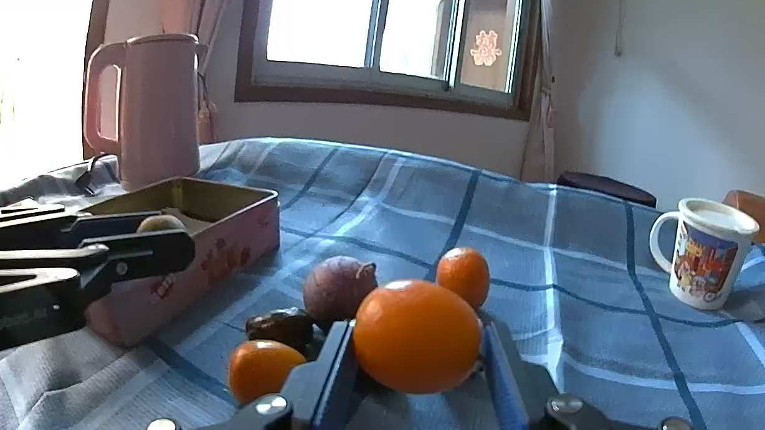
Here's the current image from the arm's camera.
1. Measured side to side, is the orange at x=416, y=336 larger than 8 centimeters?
no
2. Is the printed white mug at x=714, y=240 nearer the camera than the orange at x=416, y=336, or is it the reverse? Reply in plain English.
The nearer to the camera, of the printed white mug at x=714, y=240 and the orange at x=416, y=336, is the orange.
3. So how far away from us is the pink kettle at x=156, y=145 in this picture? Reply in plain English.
Along the camera's viewing axis, the pink kettle at x=156, y=145 is 440 millimeters out.
